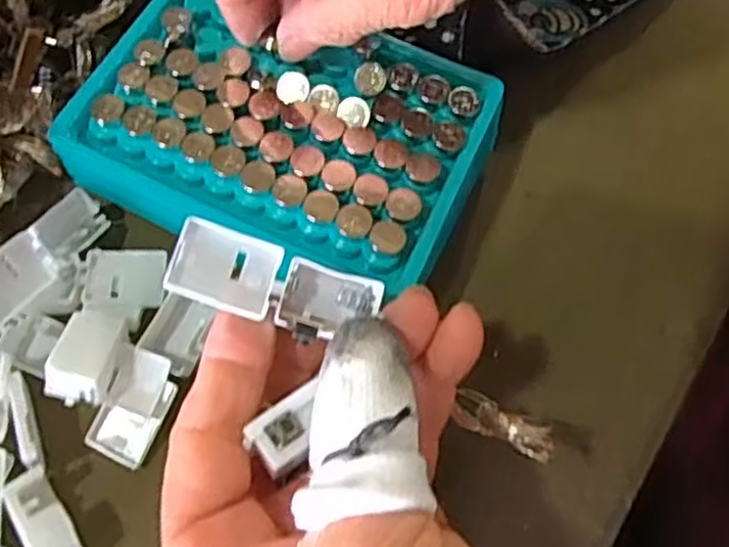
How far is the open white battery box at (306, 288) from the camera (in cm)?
19.6
